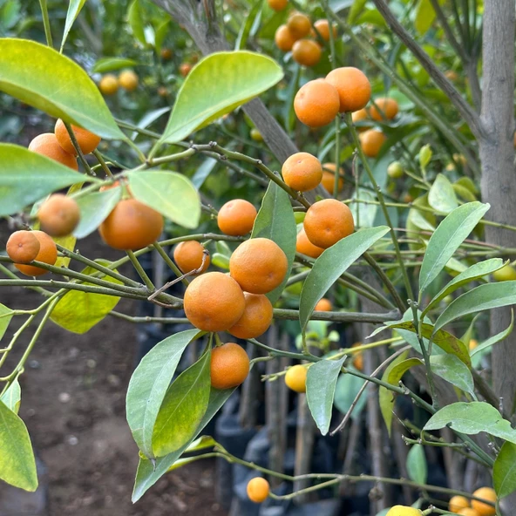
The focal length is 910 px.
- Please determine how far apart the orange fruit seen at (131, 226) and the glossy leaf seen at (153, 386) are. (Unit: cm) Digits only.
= 13.2
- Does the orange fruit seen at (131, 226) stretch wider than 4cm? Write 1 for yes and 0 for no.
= 0
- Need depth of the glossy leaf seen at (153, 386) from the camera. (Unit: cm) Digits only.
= 51.1
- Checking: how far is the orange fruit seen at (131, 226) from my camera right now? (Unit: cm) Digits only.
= 41.1
